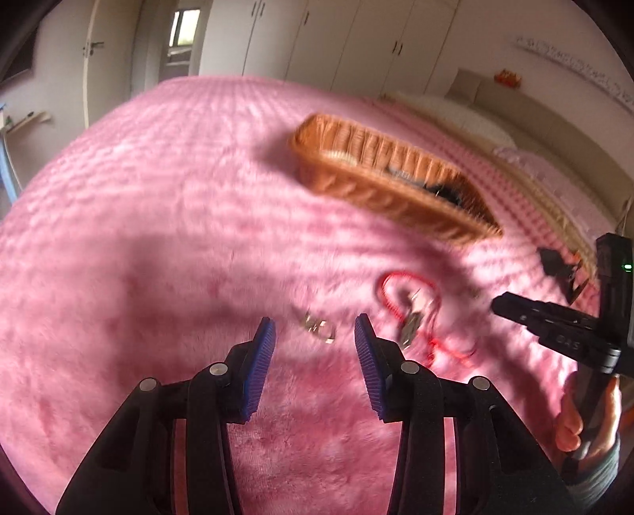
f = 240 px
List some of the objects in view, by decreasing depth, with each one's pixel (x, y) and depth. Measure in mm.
- white pillow: [470, 121]; 873 mm
- brown wicker basket: [350, 161]; 322 mm
- red cord bracelet: [427, 329]; 182 mm
- small metal clip: [413, 321]; 179 mm
- small metal clip: [323, 329]; 160 mm

